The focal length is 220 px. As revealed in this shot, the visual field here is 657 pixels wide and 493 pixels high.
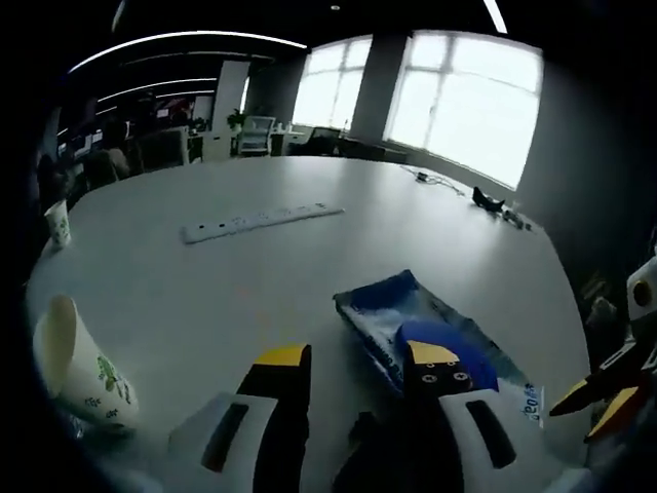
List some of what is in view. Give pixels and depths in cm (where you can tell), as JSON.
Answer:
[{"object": "black ring", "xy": [357, 457]}, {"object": "white power strip", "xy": [262, 221], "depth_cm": 31.7}, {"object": "paper cup", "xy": [72, 365]}, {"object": "white table", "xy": [205, 298], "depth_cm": 17.1}, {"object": "small cup", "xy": [56, 221]}]

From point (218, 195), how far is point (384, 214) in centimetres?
35.6

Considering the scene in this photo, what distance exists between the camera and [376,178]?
763mm

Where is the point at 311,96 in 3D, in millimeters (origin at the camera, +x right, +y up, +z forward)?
(-701, 2846, 3136)

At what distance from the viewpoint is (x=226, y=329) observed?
0.152 metres

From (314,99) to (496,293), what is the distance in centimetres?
406.7

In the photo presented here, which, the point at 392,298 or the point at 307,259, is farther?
the point at 307,259

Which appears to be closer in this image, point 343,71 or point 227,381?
point 227,381

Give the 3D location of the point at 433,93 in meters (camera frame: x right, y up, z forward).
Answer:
(0.954, 1.819, 1.852)

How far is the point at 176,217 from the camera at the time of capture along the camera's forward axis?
27.5cm

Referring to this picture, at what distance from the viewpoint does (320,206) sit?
41.3cm

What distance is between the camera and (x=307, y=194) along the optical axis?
458 millimetres

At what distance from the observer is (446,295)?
25.6 centimetres

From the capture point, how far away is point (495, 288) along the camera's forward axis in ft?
0.970

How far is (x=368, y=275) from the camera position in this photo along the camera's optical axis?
259mm

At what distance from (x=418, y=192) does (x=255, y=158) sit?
62.9cm

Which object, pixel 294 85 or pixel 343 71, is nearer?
pixel 343 71

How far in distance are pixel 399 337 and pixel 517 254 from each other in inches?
20.82
